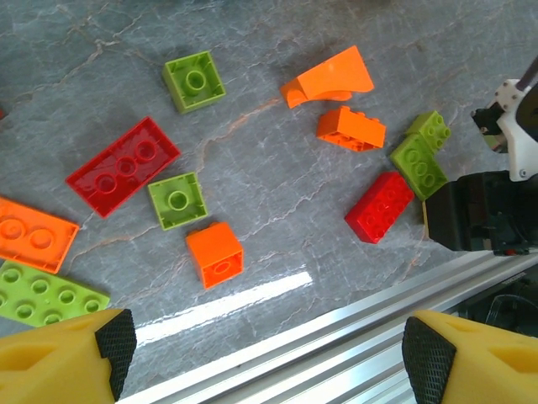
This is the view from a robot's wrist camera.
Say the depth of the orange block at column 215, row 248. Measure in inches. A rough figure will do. 9
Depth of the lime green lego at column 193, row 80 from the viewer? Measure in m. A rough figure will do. 0.23
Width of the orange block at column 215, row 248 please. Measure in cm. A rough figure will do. 3
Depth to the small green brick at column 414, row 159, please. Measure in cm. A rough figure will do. 32
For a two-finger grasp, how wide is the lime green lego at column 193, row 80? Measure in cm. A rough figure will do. 3
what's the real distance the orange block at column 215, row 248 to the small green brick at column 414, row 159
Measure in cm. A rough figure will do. 21
